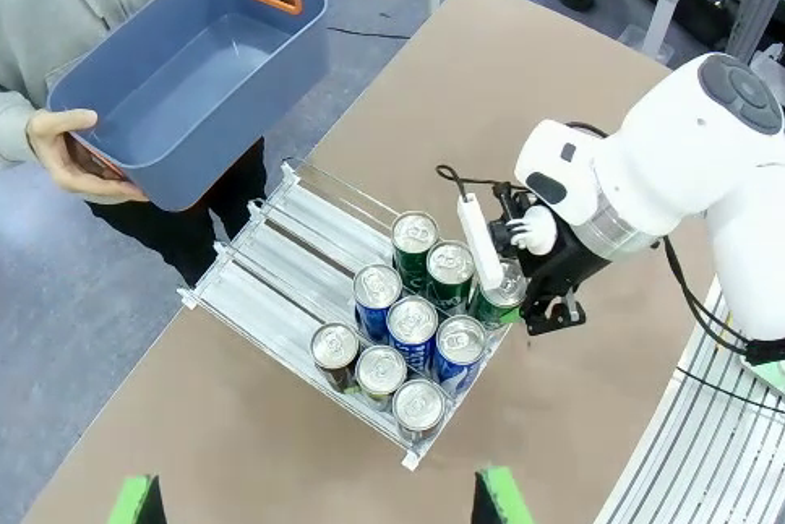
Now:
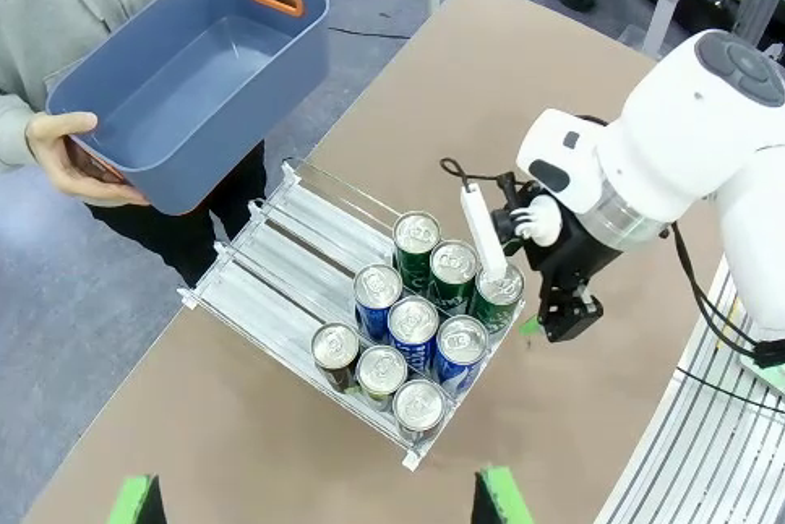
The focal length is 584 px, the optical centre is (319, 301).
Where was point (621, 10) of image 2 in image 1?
[621, 10]
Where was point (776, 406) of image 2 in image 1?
[776, 406]
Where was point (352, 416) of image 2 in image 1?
[352, 415]
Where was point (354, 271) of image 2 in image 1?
[353, 271]
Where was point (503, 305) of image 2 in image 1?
[504, 306]
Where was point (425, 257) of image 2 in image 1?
[423, 257]
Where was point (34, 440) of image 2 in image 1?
[34, 440]
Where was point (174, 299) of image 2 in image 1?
[174, 299]
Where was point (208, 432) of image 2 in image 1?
[207, 432]
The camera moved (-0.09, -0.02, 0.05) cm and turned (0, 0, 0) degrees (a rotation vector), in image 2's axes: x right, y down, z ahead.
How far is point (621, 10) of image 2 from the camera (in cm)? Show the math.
Match in image 1: (621, 10)
Lens distortion: too large to triangulate
Depth ≈ 201.9 cm
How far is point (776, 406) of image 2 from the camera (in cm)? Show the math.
Match in image 1: (776, 406)
Lens distortion: too large to triangulate
Depth ≈ 72.3 cm
